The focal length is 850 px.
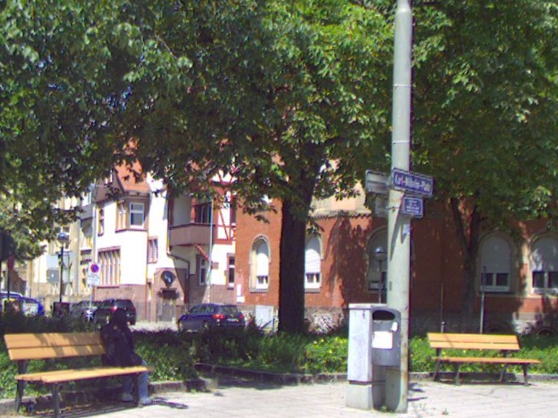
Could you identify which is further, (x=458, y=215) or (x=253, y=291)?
(x=253, y=291)

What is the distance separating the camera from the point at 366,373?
1140cm

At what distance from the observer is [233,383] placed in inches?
502

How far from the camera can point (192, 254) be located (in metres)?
58.5

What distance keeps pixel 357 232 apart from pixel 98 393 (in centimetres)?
2846

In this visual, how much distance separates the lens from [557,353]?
59.3 feet

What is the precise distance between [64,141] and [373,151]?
248 inches

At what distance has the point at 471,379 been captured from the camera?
1593 cm

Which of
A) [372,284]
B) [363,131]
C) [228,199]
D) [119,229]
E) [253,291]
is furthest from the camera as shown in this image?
[119,229]

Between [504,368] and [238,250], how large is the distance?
29434 mm

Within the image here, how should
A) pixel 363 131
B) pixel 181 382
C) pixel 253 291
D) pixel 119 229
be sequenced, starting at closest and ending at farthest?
pixel 181 382, pixel 363 131, pixel 253 291, pixel 119 229

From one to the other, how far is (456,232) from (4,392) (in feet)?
104

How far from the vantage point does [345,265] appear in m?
37.6

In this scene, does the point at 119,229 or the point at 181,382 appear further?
the point at 119,229

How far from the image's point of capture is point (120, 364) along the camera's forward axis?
31.7 ft

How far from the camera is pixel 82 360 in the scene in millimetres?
10155

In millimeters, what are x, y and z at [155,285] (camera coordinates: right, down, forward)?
(-8412, 5021, 58462)

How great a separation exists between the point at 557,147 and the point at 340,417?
9.48 meters

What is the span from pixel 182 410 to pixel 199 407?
1.41 feet

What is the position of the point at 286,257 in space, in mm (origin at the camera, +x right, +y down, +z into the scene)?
(121, 1120, 20692)

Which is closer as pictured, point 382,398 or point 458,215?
point 382,398

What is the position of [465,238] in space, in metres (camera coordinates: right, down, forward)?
(6.83, 1.20, 35.30)

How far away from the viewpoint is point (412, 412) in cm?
1106
